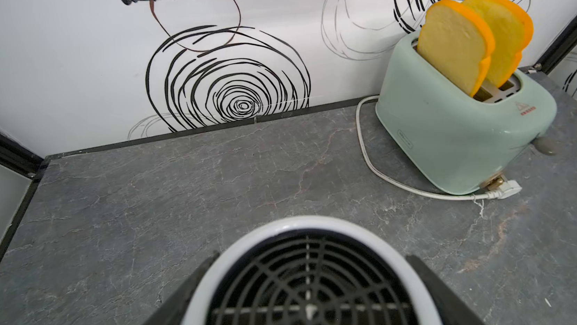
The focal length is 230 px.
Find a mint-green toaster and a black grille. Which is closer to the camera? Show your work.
Mint-green toaster: at (458, 134), depth ≈ 31.5 cm
Black grille: at (310, 287), depth ≈ 7.3 cm
Compare the depths: 7.3 < 31.5
Closer to the camera: black grille
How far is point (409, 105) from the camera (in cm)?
37.9
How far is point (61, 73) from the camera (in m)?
0.37
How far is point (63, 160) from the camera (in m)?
0.45
